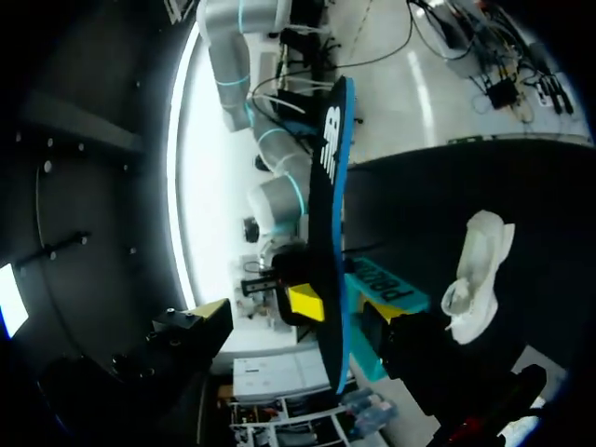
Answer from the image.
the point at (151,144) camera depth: 2.2 m
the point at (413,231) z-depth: 0.5 m
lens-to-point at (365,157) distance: 2.0 m
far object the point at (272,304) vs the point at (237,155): the point at (272,304)
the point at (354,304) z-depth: 0.8 m
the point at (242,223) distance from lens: 2.8 m
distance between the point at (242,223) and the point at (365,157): 1.9 m
